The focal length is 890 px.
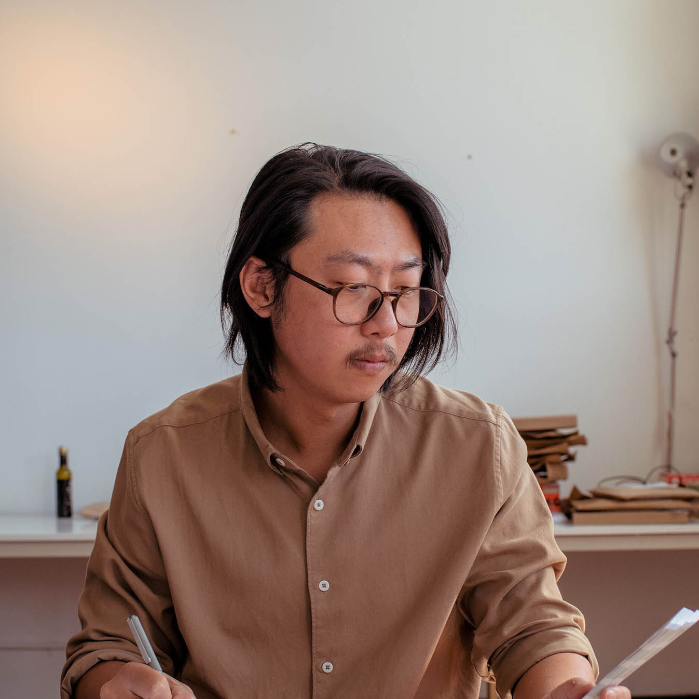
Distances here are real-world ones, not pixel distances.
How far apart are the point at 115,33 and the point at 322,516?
2339 mm

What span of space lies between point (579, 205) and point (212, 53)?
4.36 feet

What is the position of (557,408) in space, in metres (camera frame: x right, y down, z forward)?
(0.70, 0.20, 3.01)

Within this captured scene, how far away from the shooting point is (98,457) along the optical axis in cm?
297

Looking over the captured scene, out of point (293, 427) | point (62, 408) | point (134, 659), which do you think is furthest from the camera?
point (62, 408)

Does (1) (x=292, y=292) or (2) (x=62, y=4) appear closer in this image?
(1) (x=292, y=292)

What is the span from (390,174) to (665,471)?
2.02m

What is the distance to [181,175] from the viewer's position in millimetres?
3025

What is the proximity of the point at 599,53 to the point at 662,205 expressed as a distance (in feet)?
1.80

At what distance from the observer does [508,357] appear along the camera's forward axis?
9.89ft

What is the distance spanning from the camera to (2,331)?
2971 millimetres

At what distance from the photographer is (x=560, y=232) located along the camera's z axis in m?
3.03

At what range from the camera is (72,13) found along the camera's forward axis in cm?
304

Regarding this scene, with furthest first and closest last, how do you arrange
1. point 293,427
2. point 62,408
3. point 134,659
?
point 62,408 → point 293,427 → point 134,659

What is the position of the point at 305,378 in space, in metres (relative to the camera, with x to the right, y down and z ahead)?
(-0.07, 0.04, 1.32)

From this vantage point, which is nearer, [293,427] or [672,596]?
[293,427]

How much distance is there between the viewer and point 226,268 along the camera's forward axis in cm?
140

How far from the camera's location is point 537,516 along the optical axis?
131cm

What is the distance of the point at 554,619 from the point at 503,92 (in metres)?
2.25

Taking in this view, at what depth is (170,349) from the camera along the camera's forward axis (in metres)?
3.00

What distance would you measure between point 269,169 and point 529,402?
6.05 feet

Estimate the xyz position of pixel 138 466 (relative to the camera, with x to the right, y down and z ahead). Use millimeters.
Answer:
(-309, 172, 1295)

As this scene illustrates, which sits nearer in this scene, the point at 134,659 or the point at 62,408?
the point at 134,659
